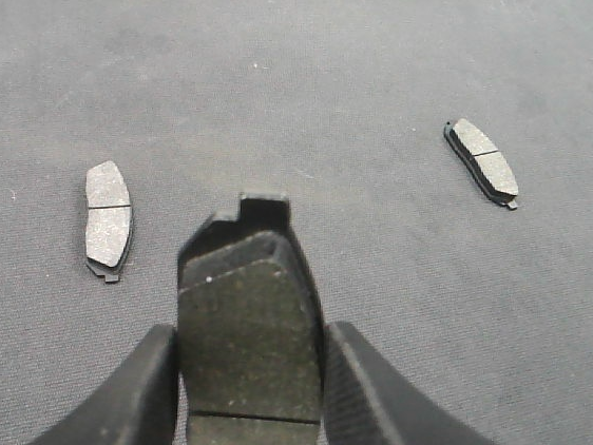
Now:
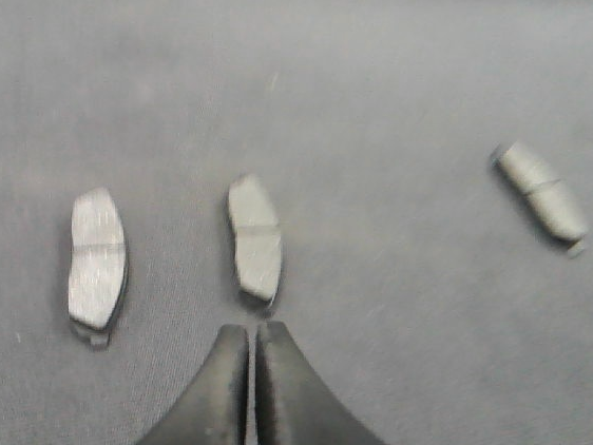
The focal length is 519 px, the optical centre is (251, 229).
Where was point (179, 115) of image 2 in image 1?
[174, 96]
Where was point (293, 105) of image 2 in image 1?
[272, 87]
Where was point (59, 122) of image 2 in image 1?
[71, 104]
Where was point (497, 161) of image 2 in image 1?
[446, 134]
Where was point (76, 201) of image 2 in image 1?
[89, 171]
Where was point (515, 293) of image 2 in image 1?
[456, 241]
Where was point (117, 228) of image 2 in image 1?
[123, 192]
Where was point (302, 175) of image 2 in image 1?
[279, 146]
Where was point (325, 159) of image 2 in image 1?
[299, 133]
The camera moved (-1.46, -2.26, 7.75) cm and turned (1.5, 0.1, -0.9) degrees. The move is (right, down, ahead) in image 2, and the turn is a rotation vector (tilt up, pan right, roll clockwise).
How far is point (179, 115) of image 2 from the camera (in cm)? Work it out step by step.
In image 1: (174, 96)
Lens distortion: small
Without the rotation = (174, 96) rotated by (-1.5, -0.1, 0.9) degrees = (176, 109)
Shift in y = 109 - 115 = -6 px, too small to triangulate
Estimated depth: about 44.7 cm
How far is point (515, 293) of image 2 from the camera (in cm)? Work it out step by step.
In image 1: (456, 241)
Lens distortion: small
Without the rotation = (456, 241) rotated by (-1.5, -0.1, 0.9) degrees = (455, 258)
Shift in x = 455 - 515 = -60 px
Pixels from centre = 455 - 251 = 204 px
Depth = (focal length * move right - pixels from centre * move ahead) / shift = (519 * (-1.46) - 204 * 7.75) / (-60) = (-757.74 - 1581) / (-60) = -2338.74 / (-60) = 39.0 cm
